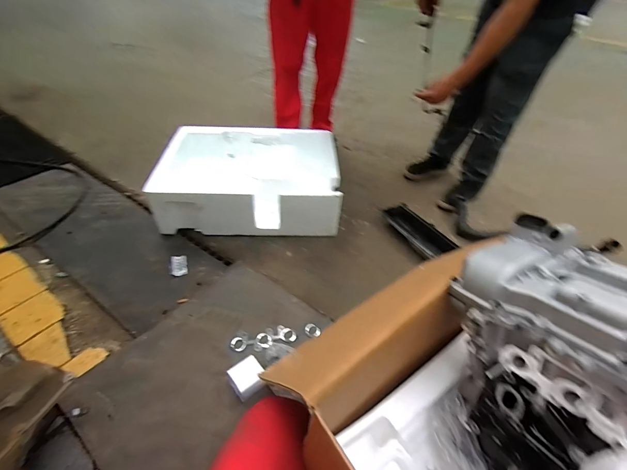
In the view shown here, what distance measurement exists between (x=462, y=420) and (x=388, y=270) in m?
0.602

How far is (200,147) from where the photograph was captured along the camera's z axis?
1434mm

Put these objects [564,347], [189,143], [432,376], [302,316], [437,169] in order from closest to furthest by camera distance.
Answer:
[564,347]
[432,376]
[302,316]
[189,143]
[437,169]

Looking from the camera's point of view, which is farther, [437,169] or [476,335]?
[437,169]

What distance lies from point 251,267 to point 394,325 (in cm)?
77.8

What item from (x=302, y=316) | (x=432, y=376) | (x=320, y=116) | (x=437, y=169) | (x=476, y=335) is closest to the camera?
(x=476, y=335)

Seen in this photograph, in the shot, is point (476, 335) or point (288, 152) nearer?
point (476, 335)

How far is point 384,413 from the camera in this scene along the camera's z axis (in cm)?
62.2

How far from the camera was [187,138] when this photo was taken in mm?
1412

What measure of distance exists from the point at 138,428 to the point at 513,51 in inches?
64.49

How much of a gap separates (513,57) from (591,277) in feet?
3.362

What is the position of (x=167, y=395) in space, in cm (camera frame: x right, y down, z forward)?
(-38.0, 41.7, 82.5)

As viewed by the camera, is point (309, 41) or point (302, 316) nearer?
point (302, 316)

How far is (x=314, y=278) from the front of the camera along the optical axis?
1.188 metres

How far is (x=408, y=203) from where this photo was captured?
1482 mm

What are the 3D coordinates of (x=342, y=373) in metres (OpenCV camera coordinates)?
(0.040, 0.191, 0.441)

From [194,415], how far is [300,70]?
156.3cm

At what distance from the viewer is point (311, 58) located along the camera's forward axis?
1.613 metres

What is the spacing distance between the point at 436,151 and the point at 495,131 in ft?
1.104

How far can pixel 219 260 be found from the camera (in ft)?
3.933

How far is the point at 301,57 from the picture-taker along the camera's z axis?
5.190ft

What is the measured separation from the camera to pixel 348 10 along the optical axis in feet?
4.788

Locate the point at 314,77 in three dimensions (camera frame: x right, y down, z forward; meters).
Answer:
(0.004, -0.847, 1.709)
